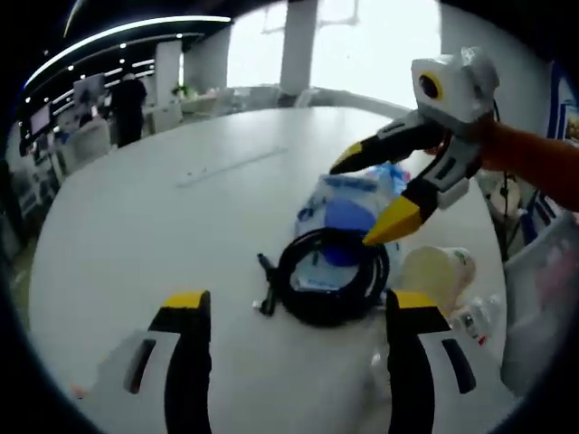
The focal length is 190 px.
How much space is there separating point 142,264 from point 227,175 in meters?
0.223

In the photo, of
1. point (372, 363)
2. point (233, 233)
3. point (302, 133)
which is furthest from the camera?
point (302, 133)

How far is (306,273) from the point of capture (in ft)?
0.593

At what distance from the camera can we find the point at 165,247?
0.632 feet

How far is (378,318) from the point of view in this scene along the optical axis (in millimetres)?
149

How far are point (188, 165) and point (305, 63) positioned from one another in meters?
2.928

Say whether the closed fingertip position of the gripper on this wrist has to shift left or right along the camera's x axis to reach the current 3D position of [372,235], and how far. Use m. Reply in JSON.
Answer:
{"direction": "right", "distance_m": 0.056}

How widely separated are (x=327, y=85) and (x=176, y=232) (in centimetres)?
288.2

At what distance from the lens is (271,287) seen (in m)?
0.163

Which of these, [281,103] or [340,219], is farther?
[281,103]

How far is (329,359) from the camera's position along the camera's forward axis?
11.9 centimetres

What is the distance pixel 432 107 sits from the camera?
0.118 m

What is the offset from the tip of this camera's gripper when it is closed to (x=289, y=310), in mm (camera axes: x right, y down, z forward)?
(-4, 33, 25)

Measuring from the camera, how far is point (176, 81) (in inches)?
136.89

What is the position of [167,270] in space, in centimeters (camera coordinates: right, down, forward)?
(-14.1, 6.3, 16.8)

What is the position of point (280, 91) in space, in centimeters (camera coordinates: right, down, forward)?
(-22.8, -161.7, 220.0)

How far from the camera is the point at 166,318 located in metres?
0.064

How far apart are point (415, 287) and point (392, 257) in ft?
0.190

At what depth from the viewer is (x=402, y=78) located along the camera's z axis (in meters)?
1.623

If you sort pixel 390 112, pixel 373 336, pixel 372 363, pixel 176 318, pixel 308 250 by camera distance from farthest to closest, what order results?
pixel 390 112 > pixel 308 250 > pixel 373 336 > pixel 372 363 > pixel 176 318

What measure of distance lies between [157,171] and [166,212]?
18.6cm

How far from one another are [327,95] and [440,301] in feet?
9.433

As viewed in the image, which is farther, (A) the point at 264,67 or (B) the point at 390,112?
(A) the point at 264,67

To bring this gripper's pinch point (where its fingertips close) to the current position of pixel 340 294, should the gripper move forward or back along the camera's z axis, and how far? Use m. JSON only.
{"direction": "forward", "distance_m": 0.021}

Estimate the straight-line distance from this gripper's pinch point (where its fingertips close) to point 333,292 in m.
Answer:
0.043

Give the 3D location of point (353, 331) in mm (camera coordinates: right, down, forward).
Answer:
(49, 104, 140)

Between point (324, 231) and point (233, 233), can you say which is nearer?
point (324, 231)
